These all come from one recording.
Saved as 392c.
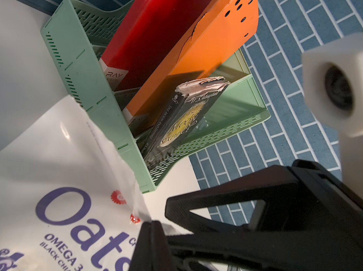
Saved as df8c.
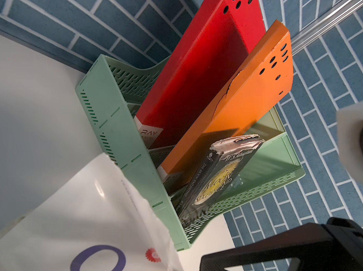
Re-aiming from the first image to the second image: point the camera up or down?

Up.

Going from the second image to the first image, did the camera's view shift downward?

Yes.

